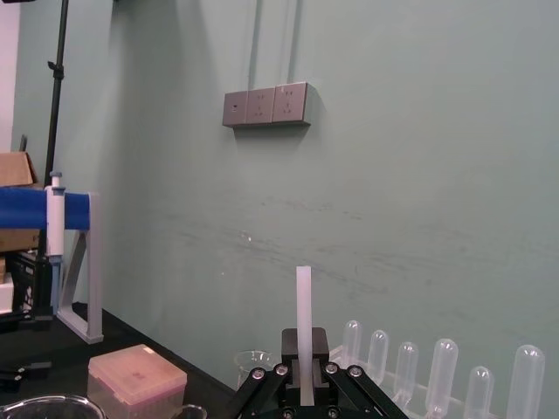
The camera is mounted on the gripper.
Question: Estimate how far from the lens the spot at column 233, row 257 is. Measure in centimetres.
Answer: approximately 92.2cm

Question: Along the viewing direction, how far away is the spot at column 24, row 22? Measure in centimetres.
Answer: approximately 216.4cm

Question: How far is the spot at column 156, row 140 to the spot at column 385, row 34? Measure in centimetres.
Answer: approximately 80.6cm

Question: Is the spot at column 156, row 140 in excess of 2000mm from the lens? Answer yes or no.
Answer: no

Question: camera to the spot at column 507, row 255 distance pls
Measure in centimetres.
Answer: approximately 55.0cm

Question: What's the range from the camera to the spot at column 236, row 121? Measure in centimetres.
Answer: approximately 89.4cm

